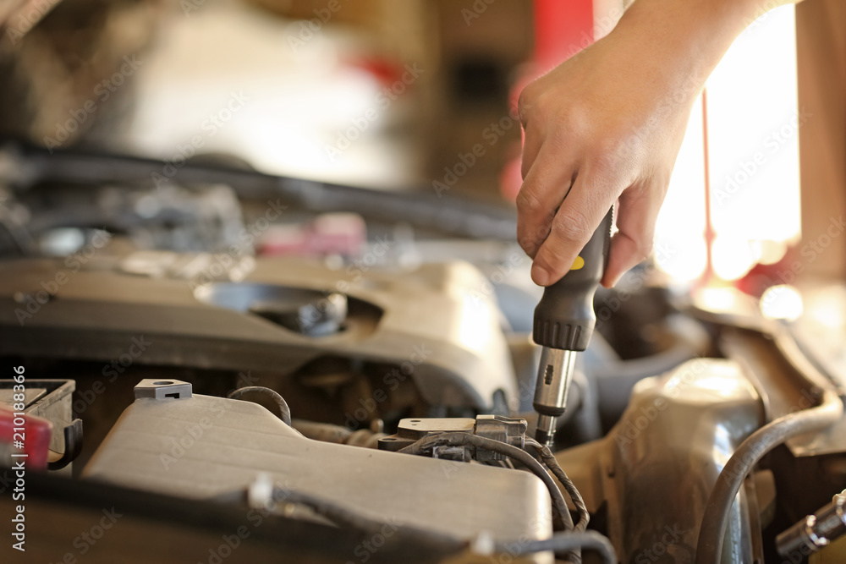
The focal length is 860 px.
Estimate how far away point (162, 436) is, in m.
0.414
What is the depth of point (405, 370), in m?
0.564
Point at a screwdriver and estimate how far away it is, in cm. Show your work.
Pixel: (566, 328)
Endpoints: (535, 438), (612, 208)
Apparent span = sqrt((612 - 535)**2 + (438 - 208)**2) = 243 px
Real span ~ 14.5 cm
Distance from the camera = focal length * real span / apparent span = 860 * 14.5 / 243 = 51.3 cm
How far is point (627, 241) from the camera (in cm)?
52.6
